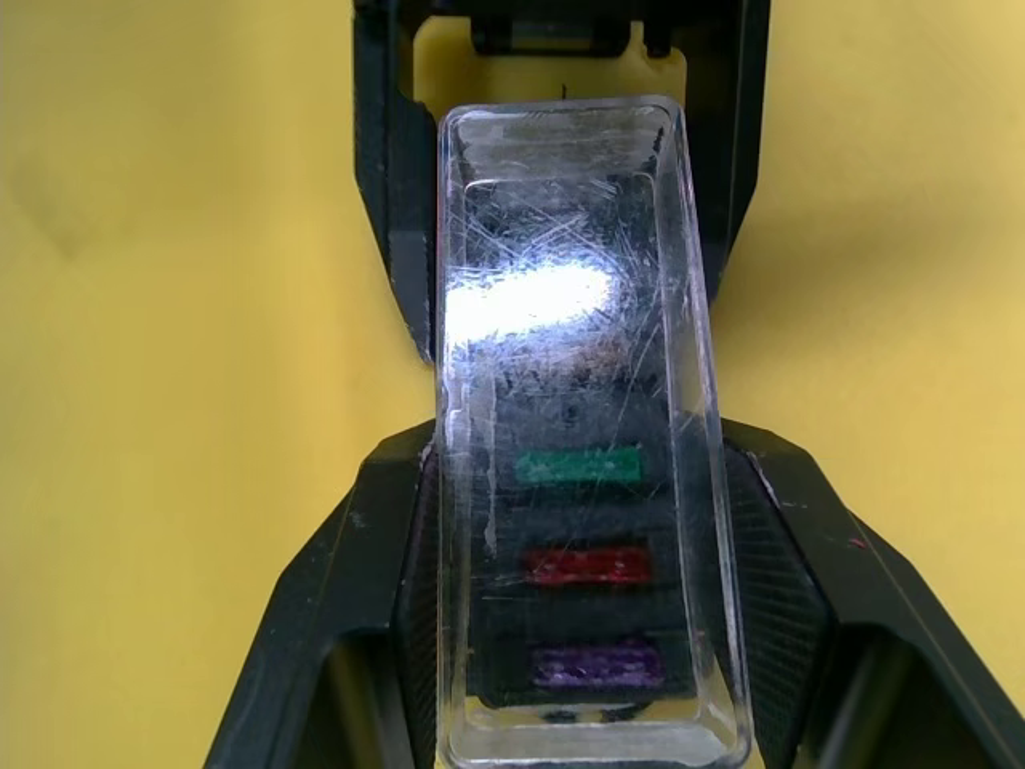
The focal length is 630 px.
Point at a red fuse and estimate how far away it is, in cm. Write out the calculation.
Location: (553, 567)
Edge pixels: (524, 566), (651, 564)
Size in pixels = √((651 − 524)² + (566 − 564)²) = 127 px
True size ≈ 1.8 cm
Depth = focal length × true size ÷ size in pixels = 630 × 1.8 ÷ 127 = 8.9 cm
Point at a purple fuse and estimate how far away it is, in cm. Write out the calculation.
Location: (631, 664)
Edge pixels: (532, 664), (662, 664)
Size in pixels = 662 − 532 = 130 px
True size ≈ 1.8 cm
Depth = focal length × true size ÷ size in pixels = 630 × 1.8 ÷ 130 = 8.7 cm
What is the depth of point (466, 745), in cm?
8.1
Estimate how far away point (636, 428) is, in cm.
9.2
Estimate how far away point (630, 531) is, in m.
0.09
